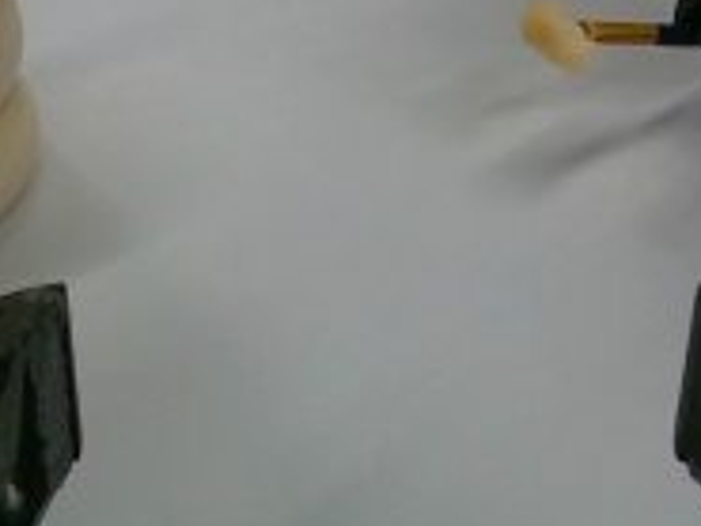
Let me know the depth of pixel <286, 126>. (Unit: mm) 294 mm
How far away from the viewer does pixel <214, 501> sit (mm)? 188 mm
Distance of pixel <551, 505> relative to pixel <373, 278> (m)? 0.083 m
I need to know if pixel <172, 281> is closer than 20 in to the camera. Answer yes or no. Yes
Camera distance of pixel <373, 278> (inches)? 9.8 in
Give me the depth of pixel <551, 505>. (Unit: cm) 20.2 cm
